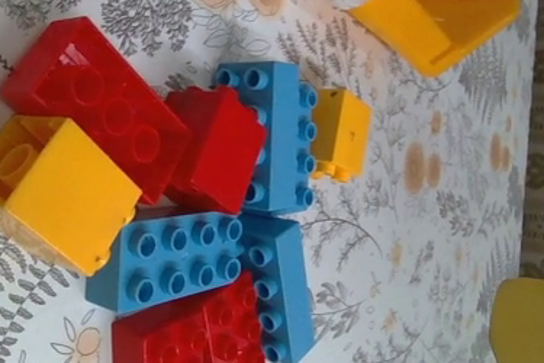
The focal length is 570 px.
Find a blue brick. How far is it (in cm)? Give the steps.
Position in the image: (272, 87)
Edges: (266, 63), (266, 214)
Size in pixels = 214 - 63 = 151 px
Real size ≈ 6.4 cm
Distance = focal length × real size / size in pixels = 570 × 6.4 / 151 = 24.2 cm
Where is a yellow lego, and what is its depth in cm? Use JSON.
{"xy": [42, 182], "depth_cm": 15.8}
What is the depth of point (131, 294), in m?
0.195
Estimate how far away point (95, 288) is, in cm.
20.3
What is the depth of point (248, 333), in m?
0.242
